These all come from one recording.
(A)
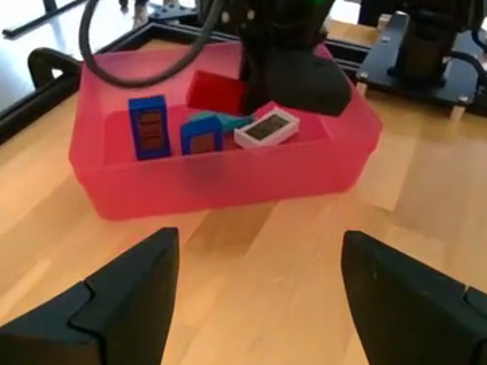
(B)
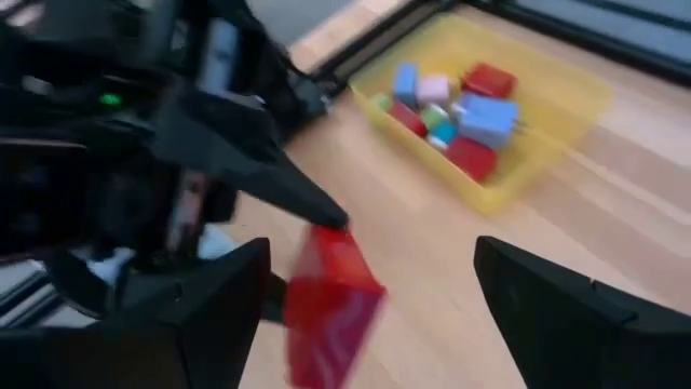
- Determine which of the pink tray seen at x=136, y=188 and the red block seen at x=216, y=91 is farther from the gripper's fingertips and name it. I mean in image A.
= red block
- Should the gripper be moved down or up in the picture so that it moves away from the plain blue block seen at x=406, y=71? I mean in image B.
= down
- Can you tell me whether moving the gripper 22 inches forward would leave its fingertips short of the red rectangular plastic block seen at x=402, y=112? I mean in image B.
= nope
